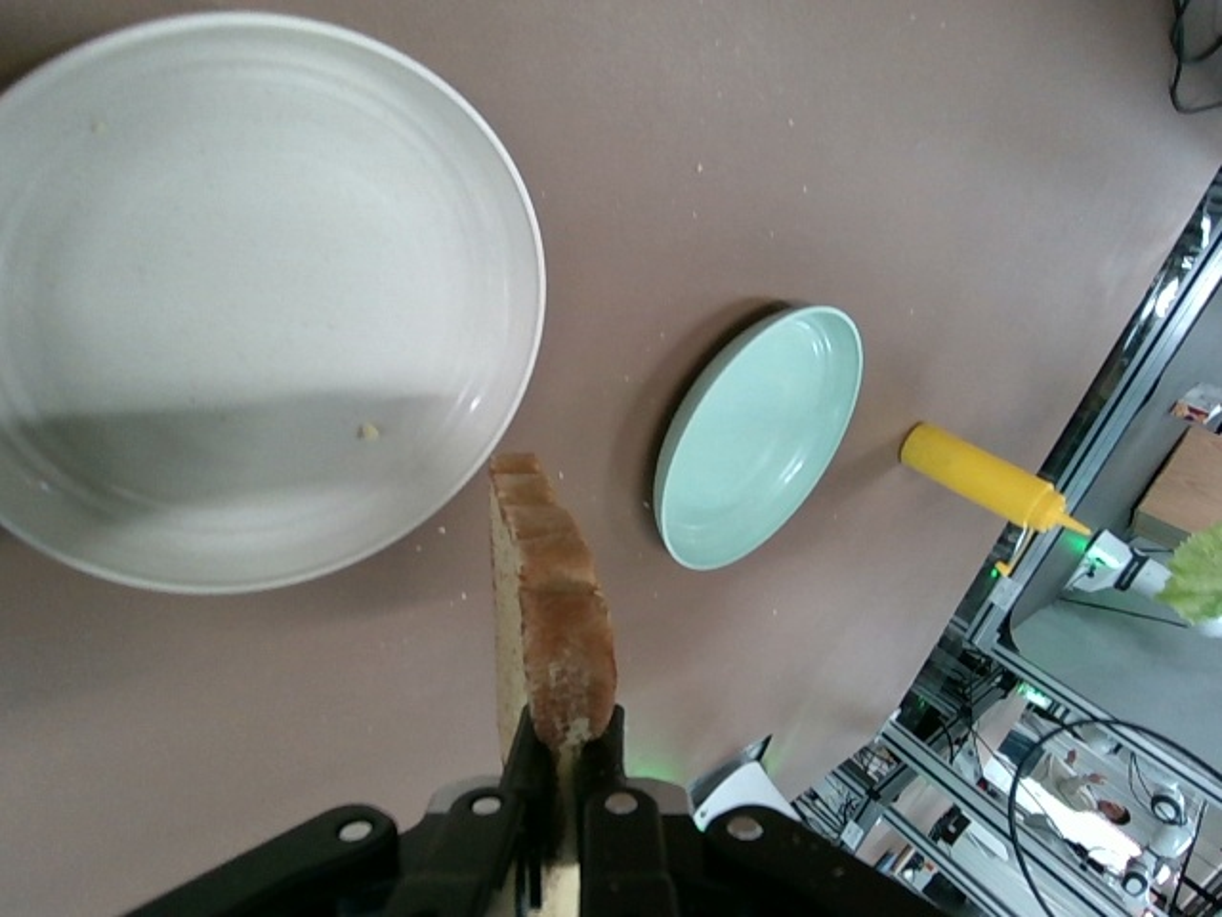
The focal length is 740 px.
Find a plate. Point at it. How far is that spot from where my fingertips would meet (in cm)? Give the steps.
Where the fingertips would meet: pixel (570, 746), depth: about 16.4 cm
Plate: pixel (760, 421), depth: about 53.6 cm
Ahead = object depth - fingertip depth = 53.6 - 16.4 = 37.2 cm
Right of the fingertips: about 11.4 cm
Down from the fingertips: about -9.5 cm
Distance = sqrt(ahead^2 + right^2 + down^2) = sqrt(37.2^2 + 11.4^2 + (-9.5)^2) = 40.1 cm
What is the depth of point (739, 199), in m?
0.41
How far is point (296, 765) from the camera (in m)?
0.39
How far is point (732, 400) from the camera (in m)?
0.49
